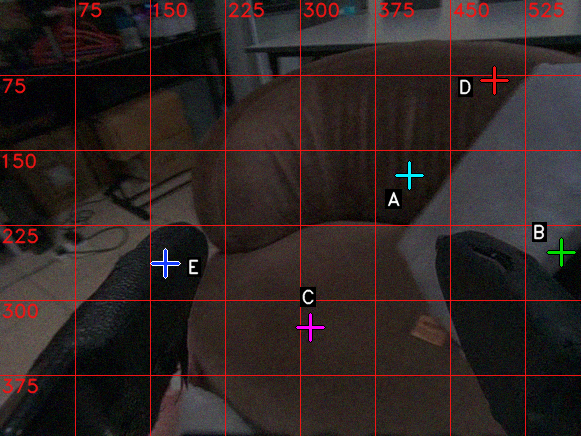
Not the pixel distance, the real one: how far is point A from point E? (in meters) 0.771 meters
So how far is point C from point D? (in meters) 0.565 meters
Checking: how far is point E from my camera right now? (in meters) 0.075 meters
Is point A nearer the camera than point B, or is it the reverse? point B
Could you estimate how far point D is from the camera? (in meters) 0.690 meters
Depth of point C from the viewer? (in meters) 0.602 meters
